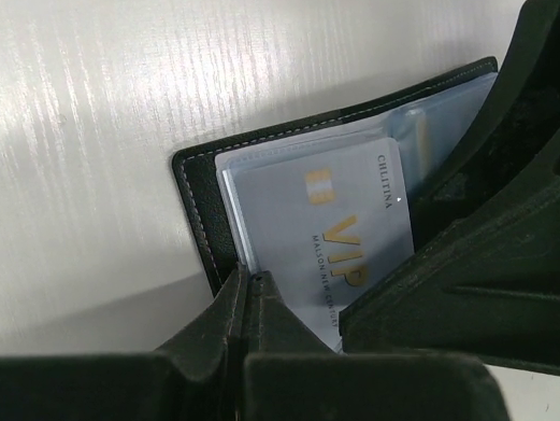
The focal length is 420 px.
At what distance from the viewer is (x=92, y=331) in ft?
0.43

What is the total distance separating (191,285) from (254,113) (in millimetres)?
64

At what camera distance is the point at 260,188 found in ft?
0.46

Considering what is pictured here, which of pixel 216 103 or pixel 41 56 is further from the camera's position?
pixel 216 103

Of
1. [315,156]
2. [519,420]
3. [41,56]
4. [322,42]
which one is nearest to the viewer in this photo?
[41,56]

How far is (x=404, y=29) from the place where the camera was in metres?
0.18

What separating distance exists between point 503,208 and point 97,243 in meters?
0.12

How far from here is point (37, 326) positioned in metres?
0.12

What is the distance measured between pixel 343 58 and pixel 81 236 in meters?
0.12

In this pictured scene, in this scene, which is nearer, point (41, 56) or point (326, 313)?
point (41, 56)

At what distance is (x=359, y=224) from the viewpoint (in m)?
0.15

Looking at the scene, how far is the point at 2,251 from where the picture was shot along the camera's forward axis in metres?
0.12

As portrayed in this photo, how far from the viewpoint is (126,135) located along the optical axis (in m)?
0.13

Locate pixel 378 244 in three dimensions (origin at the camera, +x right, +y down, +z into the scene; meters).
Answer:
(0.035, 0.012, 0.148)

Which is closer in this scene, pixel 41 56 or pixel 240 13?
pixel 41 56

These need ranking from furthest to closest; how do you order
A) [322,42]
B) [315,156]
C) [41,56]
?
[322,42] > [315,156] > [41,56]

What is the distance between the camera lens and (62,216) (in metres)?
0.12

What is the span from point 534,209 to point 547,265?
0.02 m

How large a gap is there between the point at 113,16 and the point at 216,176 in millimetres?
56

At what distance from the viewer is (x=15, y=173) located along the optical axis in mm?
116

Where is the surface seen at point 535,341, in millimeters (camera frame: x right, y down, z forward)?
(77, 39, 124)

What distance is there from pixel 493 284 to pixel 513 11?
0.528 ft

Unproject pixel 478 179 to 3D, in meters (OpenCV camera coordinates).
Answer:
(0.067, -0.010, 0.143)
